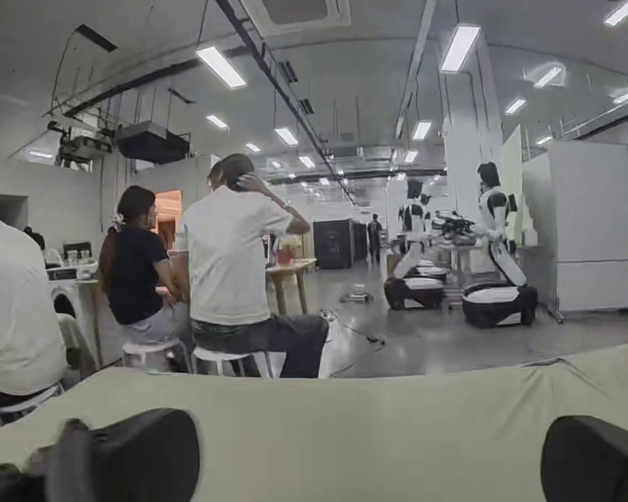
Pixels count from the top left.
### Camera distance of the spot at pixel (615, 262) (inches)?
79.1 in

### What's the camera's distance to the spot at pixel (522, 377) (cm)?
66.8 cm

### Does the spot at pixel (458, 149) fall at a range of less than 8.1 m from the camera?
yes

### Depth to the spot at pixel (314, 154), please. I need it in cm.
825.2 cm

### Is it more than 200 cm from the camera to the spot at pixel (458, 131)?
yes

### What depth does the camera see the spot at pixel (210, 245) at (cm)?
123.0 cm

